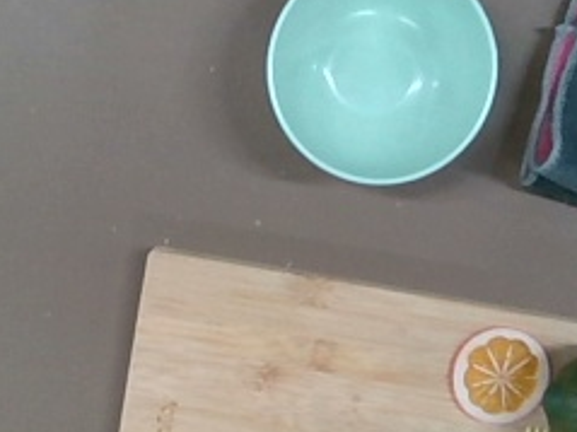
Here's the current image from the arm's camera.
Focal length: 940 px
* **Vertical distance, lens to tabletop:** 54.7 cm
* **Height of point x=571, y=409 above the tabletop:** 6.0 cm
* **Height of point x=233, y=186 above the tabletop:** 0.0 cm
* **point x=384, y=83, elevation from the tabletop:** 1.5 cm
